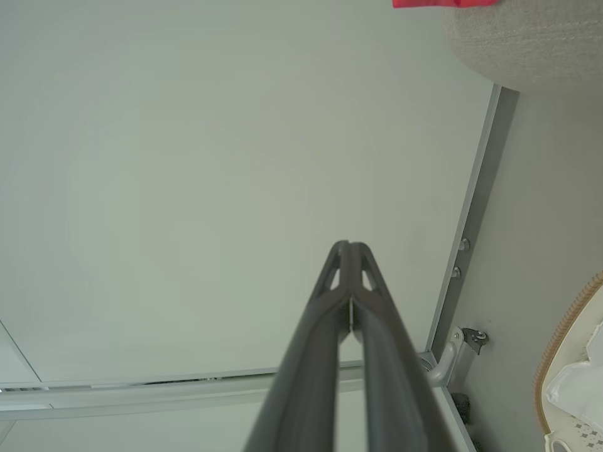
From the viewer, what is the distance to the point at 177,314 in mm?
869

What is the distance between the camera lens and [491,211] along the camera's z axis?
773mm

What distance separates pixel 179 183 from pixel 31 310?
21.65 inches

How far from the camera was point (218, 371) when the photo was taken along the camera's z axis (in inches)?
38.91

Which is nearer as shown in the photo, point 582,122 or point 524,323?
point 582,122

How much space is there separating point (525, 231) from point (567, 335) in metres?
0.34

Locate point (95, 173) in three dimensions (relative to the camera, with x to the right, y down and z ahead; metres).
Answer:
(-0.417, -0.106, 0.684)

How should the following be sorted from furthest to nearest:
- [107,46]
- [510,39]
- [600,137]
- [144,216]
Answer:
[144,216]
[107,46]
[600,137]
[510,39]

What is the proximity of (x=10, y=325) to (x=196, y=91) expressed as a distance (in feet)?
2.64

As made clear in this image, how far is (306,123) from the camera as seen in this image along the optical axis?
2.180 feet

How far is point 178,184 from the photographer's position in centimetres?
70.5

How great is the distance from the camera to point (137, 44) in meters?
0.58

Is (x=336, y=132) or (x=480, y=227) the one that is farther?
(x=480, y=227)

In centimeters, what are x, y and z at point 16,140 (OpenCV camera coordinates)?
(-54.7, -16.4, 64.7)

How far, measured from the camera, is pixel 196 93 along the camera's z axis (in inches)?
24.72

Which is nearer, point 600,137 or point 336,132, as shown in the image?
point 600,137

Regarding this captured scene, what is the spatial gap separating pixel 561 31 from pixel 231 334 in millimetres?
937

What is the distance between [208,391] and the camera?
937 millimetres

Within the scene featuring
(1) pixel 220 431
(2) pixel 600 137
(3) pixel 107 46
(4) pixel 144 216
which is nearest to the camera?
(2) pixel 600 137

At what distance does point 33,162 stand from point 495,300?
1.09 metres

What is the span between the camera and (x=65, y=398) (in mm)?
928

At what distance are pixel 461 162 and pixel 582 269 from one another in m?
0.34

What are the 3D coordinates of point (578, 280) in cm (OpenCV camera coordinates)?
(51.1, 9.8, 49.7)
